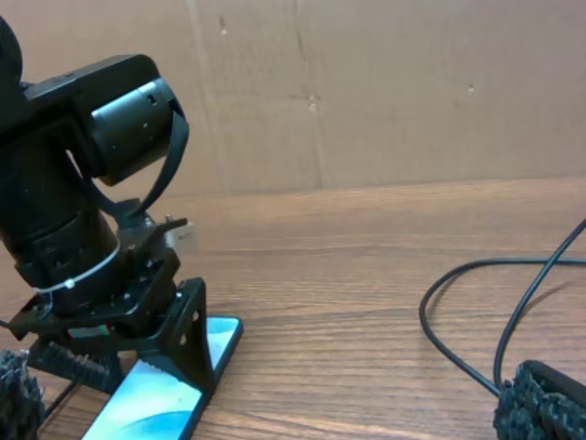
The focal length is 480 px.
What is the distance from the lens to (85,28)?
64.9 centimetres

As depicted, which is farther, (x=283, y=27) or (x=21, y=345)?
(x=283, y=27)

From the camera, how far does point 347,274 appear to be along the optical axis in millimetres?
452

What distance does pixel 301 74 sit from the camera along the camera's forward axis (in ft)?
1.937

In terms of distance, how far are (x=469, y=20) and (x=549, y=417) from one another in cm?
50.8

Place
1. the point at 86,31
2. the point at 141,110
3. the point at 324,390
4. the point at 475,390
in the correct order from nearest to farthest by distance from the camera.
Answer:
the point at 141,110
the point at 475,390
the point at 324,390
the point at 86,31

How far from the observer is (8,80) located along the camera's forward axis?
234 millimetres

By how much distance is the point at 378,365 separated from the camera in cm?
34.5

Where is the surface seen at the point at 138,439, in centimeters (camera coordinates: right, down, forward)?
(-10.1, 14.3, 31.3)

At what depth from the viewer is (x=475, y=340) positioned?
1.143ft

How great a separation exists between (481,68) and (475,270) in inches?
9.33

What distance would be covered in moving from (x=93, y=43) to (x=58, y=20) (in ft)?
0.204

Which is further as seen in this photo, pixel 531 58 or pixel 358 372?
pixel 531 58

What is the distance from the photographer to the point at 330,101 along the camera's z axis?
0.593 m

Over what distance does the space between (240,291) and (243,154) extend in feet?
0.836

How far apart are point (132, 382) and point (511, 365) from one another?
0.268 metres

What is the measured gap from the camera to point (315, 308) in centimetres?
41.5

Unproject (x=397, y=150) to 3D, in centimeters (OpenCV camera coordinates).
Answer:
(12.8, -8.6, 59.3)

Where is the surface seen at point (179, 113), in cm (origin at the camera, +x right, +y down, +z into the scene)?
(-7.1, -6.7, 29.8)

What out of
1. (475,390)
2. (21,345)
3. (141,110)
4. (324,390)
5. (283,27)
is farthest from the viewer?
(283,27)

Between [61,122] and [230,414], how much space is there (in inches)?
8.52

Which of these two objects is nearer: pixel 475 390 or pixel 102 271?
pixel 102 271

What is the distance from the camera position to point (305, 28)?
1.851 feet
